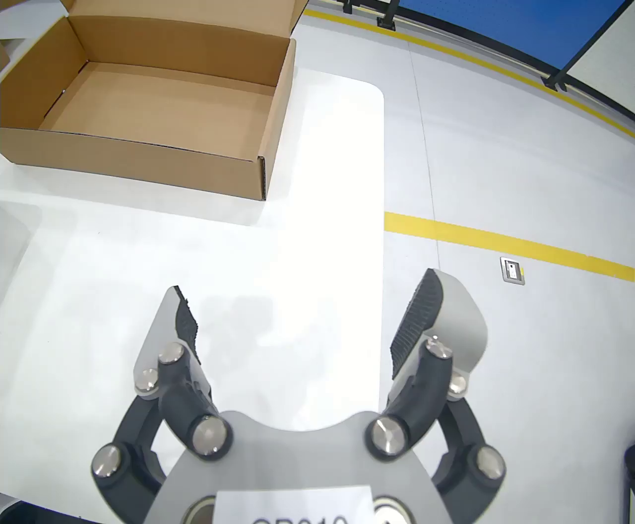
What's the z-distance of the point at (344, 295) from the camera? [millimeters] around 251 mm
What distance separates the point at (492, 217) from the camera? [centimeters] around 101.0 cm
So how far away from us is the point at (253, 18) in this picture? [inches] around 11.6 in
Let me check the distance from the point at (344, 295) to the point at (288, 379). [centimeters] around 9.7 cm
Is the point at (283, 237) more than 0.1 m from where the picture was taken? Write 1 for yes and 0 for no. 1
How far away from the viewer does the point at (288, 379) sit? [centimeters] around 21.8 cm
